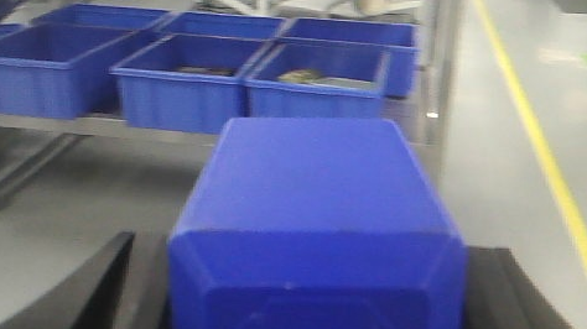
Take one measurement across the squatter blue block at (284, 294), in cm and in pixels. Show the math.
Actual span: about 4.3 cm
Opposite edges: (170, 294), (463, 294)
Apparent span = 463 - 170 = 293 px
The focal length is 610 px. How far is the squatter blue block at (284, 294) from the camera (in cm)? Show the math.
Depth = focal length * actual span / apparent span = 610 * 4.3 / 293 = 9.0 cm
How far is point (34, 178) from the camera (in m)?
2.125
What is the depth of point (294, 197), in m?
0.099
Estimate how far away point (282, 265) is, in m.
0.085
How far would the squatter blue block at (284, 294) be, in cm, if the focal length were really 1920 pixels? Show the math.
Depth = focal length * actual span / apparent span = 1920 * 4.3 / 293 = 28.2 cm
